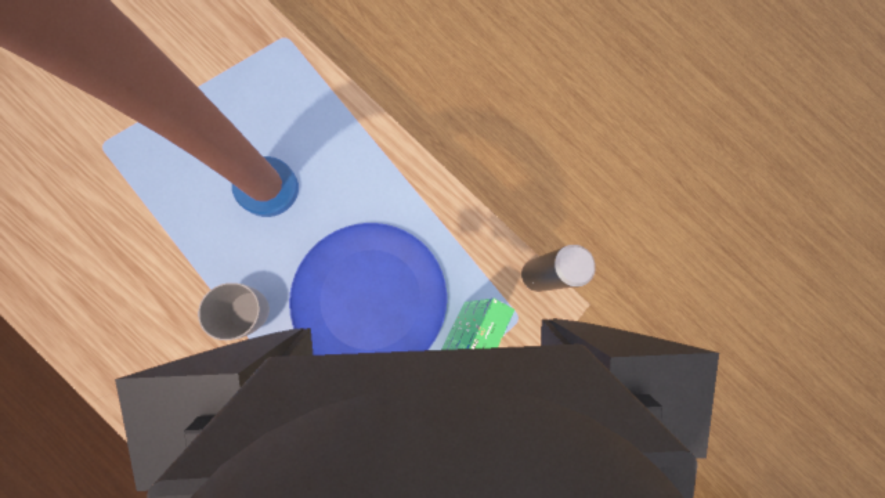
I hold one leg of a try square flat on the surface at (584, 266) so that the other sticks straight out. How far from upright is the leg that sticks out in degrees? 0°.
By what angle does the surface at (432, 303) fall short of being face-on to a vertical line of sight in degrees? 22°.
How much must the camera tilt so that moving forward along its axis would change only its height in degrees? 12°.
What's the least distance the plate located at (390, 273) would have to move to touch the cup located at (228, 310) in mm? 26 mm.
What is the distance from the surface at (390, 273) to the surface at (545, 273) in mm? 226 mm.
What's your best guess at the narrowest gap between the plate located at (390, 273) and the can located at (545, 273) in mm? 124 mm.
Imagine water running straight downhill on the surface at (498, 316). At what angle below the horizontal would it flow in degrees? 0°.
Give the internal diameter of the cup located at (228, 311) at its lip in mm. 68 mm.
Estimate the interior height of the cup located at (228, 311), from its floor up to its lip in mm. 63 mm.
